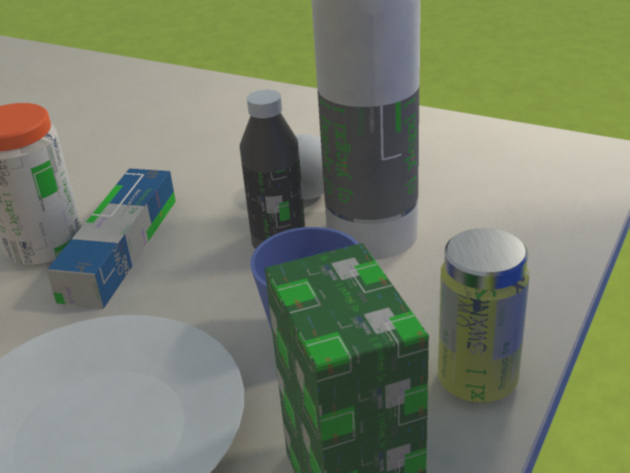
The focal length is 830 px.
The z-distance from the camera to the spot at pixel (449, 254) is 56.4 cm.
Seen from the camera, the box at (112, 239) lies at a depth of 75.5 cm.
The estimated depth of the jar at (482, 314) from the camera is 56.0 cm.
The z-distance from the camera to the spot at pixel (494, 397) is 60.5 cm.
